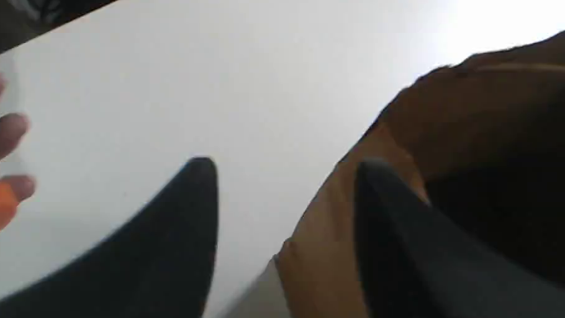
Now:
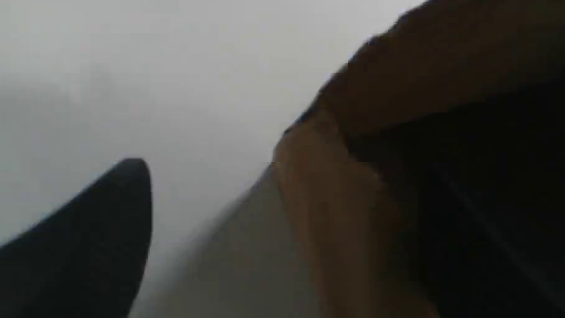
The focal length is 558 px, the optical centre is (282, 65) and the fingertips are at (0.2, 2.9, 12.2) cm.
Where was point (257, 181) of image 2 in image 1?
[264, 270]
